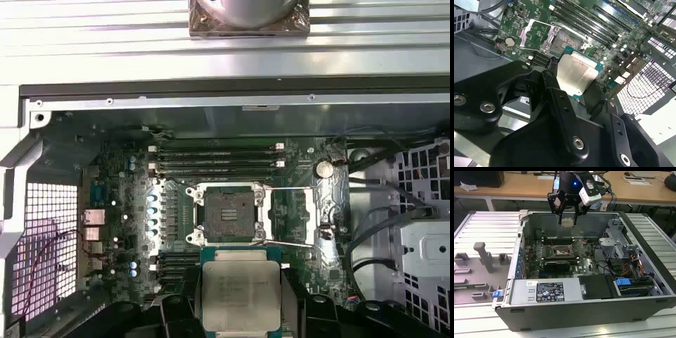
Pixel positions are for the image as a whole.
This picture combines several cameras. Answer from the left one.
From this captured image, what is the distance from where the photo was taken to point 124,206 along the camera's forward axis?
13.12 inches

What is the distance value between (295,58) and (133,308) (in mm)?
354

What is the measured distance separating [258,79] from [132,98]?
0.09 metres

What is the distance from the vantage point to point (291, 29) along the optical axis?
358mm

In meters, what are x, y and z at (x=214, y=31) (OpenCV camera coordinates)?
(-0.011, -0.183, 0.362)

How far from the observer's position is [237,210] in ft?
1.07

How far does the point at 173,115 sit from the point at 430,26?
0.36 m

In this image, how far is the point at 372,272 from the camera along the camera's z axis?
1.099 feet

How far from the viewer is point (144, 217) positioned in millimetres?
331

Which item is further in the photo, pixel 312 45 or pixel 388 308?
pixel 312 45

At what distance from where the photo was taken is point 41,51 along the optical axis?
36.6cm

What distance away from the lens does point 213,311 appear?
153 mm

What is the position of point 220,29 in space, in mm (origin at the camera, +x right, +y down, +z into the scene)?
(-4, -186, 362)

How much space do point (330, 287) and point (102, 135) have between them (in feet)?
1.01

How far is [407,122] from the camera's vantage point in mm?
281

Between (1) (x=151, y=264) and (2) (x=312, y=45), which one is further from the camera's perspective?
(2) (x=312, y=45)

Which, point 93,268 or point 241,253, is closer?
point 241,253
